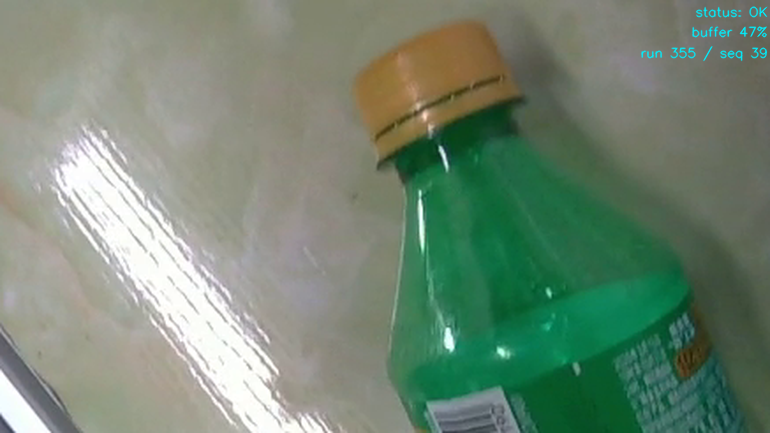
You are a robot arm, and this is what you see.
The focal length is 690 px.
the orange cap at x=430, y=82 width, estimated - 17 mm
